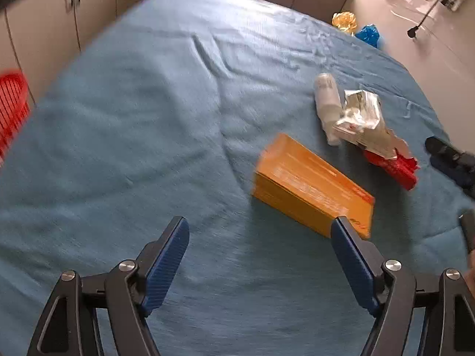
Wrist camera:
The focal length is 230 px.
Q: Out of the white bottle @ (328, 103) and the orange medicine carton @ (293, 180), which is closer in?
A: the orange medicine carton
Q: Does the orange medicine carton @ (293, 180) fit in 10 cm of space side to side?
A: yes
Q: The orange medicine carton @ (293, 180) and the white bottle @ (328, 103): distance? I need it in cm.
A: 12.2 cm
